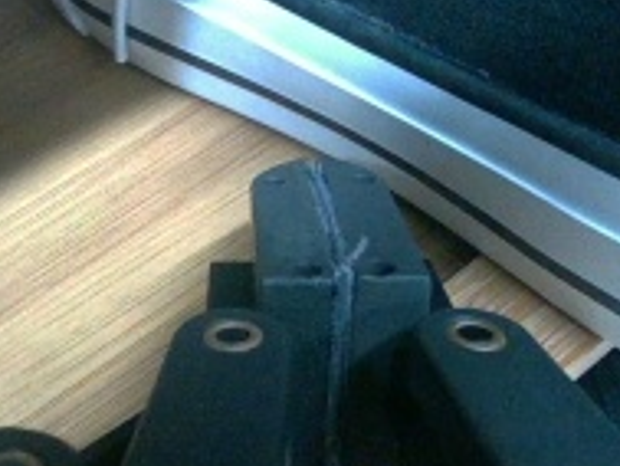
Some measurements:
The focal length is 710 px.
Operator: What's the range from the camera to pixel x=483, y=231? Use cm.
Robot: Maybe 12.0 cm.
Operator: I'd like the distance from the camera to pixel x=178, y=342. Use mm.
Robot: Somewhere near 69 mm.
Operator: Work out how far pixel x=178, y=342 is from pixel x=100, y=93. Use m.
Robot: The distance is about 0.091 m.
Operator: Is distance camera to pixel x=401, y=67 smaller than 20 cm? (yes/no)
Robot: yes
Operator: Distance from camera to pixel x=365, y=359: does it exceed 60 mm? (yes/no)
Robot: yes
